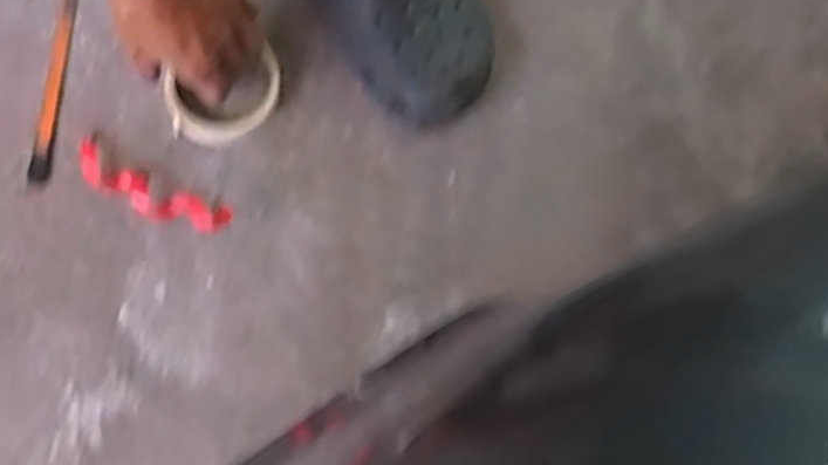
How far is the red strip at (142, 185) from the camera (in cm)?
70.7
